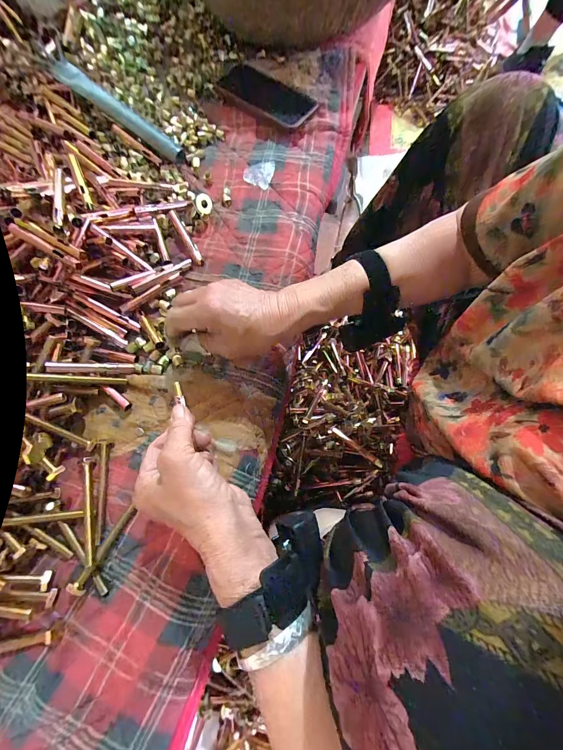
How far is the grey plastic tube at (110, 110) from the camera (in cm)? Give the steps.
Edges: (52, 63), (184, 161)
True span across the view ≈ 24.1 cm
Apparent span = √((184 − 52)² + (161 − 63)²) = 164 px
Focal length ≈ 310 px
Distance from the camera = focal length × true span ÷ apparent span = 310 × 24.1 ÷ 164 = 45.6 cm
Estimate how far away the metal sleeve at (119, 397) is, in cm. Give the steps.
Edges: (104, 386), (129, 410)
True span across the view ≈ 3.9 cm
Apparent span = √((129 − 104)² + (410 − 386)²) = 35 px
Distance from the camera = focal length × true span ÷ apparent span = 310 × 3.9 ÷ 35 = 34.5 cm
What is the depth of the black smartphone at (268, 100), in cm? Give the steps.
Edges: (222, 75), (309, 119)
True span across the view ≈ 15.3 cm
Apparent span = √((309 − 222)² + (119 − 75)²) = 97 px
Distance from the camera = focal length × true span ÷ apparent span = 310 × 15.3 ÷ 97 = 48.9 cm
